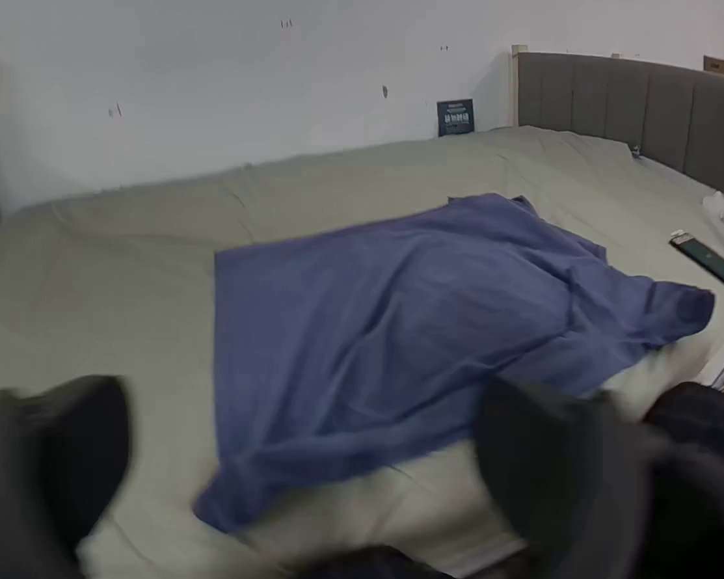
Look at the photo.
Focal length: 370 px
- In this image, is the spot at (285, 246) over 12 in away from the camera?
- yes
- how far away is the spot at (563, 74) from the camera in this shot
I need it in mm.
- 1053 mm
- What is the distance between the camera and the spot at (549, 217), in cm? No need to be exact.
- 68 cm
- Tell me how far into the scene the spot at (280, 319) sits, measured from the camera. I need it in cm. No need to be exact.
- 47 cm
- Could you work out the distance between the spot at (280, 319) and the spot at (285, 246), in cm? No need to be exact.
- 19 cm
